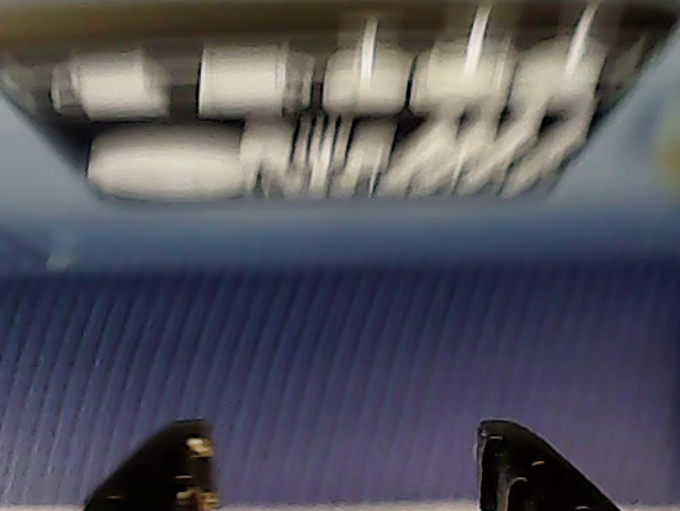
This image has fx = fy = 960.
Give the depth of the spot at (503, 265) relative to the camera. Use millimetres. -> 375 millimetres
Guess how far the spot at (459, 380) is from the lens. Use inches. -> 14.3 inches
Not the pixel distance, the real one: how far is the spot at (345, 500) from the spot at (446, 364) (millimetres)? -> 64 millimetres
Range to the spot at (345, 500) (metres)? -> 0.353 metres
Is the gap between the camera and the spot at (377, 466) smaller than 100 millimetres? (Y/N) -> N
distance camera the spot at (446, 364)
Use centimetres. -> 36.5 centimetres
